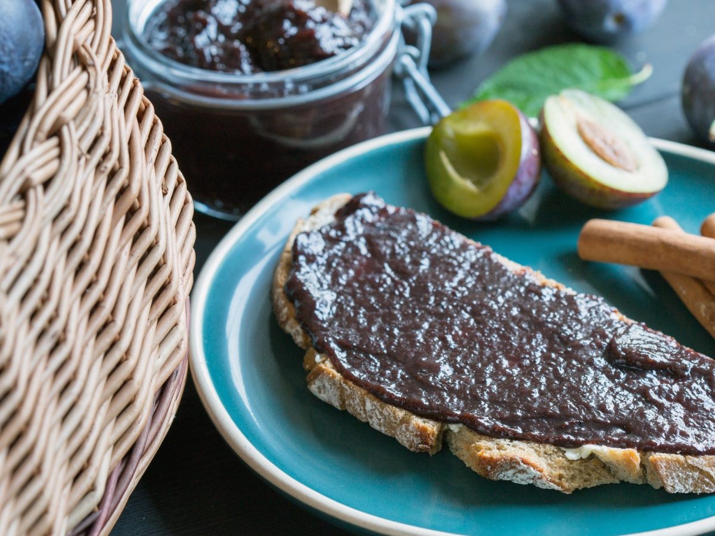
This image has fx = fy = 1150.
- Camera-to-halved plum at pixel (598, 152) range, in cm?
- approx. 33.0 centimetres
- Now find how far the halved plum at pixel (598, 152) is from the green leaf at pixel (560, 75). Give it in cm.
- approx. 6.9 centimetres
- Checking: how far is the green leaf at pixel (560, 75) from my camera right now, in cm?
- approx. 39.1 centimetres
- Between pixel (550, 375) and pixel (92, 84), how far is it, in cm?
- approx. 12.7 centimetres
